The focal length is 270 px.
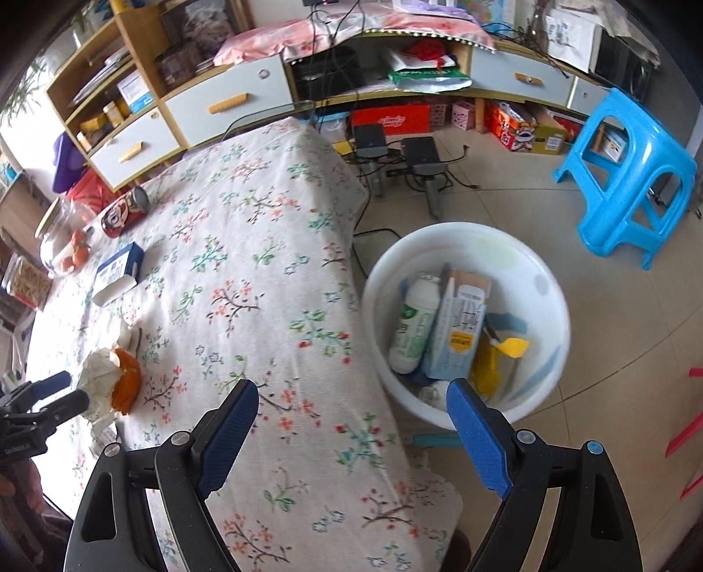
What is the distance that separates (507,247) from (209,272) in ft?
0.967

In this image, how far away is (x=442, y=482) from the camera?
0.829 ft

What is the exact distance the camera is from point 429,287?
278mm

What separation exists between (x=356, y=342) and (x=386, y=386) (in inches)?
1.53

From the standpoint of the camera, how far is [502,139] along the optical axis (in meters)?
0.746

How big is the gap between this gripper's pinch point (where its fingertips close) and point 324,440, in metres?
0.064

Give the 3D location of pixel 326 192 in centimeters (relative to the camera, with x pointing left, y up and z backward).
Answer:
(2.9, 12.9, -27.9)

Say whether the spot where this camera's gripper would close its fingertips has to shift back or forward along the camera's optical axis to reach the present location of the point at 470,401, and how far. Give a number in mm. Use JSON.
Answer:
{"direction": "back", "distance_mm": 39}

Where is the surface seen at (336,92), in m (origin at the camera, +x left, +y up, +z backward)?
(0.047, 0.634, -0.603)

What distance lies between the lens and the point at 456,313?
0.271 meters

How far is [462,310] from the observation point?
0.891 ft

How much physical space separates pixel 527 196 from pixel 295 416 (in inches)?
33.33

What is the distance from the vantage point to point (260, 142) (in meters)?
0.331

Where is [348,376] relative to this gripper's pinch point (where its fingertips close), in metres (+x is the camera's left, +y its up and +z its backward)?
(0.004, -0.009, -0.052)

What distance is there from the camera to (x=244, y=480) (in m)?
0.156

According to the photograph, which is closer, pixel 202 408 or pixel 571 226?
pixel 202 408

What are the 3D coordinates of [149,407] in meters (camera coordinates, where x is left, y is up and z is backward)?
(0.191, -0.092, -0.188)

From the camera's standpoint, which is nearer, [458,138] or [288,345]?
[288,345]

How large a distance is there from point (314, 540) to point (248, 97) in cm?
90.3

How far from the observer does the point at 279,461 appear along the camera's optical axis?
16.0 centimetres

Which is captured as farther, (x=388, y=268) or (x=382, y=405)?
(x=388, y=268)

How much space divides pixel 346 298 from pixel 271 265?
0.250ft

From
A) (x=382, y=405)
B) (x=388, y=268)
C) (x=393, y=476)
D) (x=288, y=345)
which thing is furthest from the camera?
(x=388, y=268)

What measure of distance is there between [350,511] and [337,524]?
0.047 feet

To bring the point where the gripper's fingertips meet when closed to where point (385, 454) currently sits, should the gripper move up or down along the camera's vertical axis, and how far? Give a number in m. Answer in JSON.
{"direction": "down", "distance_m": 0.058}

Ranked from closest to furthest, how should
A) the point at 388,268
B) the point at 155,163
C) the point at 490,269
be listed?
the point at 388,268 → the point at 490,269 → the point at 155,163

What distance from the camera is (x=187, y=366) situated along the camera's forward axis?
0.201 metres
